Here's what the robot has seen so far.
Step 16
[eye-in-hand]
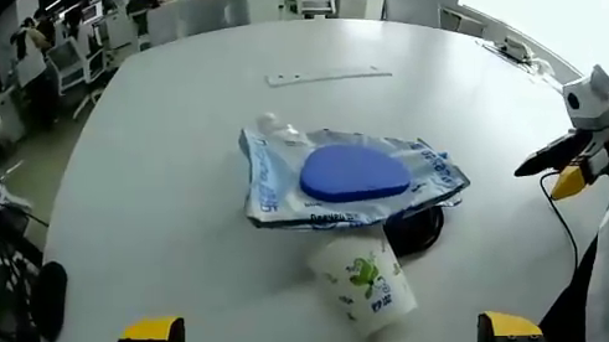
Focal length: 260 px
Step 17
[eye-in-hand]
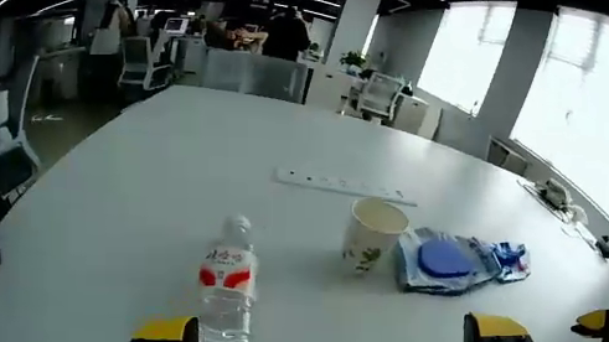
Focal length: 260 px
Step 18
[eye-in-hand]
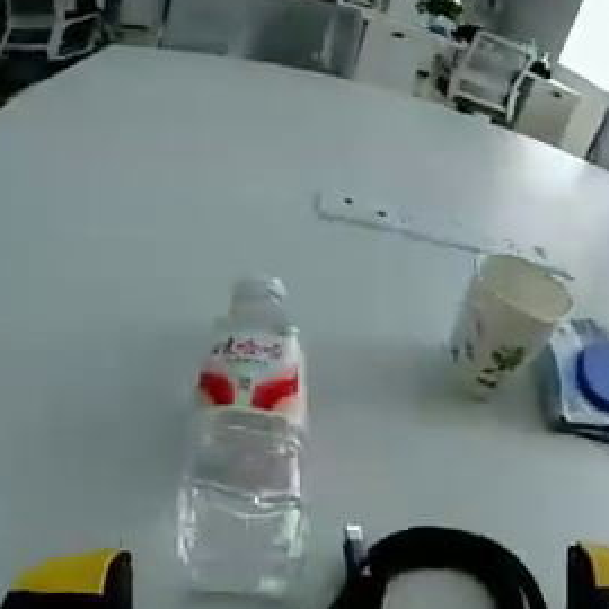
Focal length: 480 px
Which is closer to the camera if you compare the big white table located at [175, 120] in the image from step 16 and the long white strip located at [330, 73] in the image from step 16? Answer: big white table
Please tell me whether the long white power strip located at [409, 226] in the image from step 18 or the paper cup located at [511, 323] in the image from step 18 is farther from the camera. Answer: long white power strip
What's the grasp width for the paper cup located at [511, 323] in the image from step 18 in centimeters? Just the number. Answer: 5.6
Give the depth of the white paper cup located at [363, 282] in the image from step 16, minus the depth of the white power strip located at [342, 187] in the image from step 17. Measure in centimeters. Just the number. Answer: -30.1
